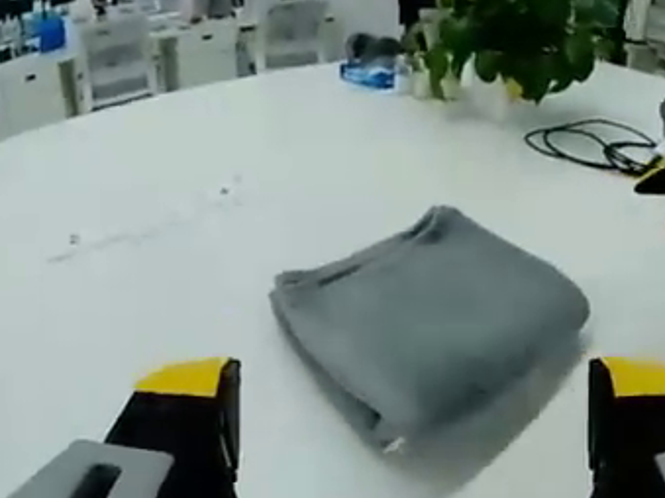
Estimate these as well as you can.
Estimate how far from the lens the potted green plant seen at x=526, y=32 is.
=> 55.9 cm
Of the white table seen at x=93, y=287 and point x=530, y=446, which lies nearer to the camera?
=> point x=530, y=446
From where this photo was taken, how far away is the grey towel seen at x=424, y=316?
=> 27.7 cm
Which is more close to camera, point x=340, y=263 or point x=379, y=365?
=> point x=379, y=365
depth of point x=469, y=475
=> 21.1 cm
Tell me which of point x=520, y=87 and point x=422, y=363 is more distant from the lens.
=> point x=520, y=87
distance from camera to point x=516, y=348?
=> 24.7 cm
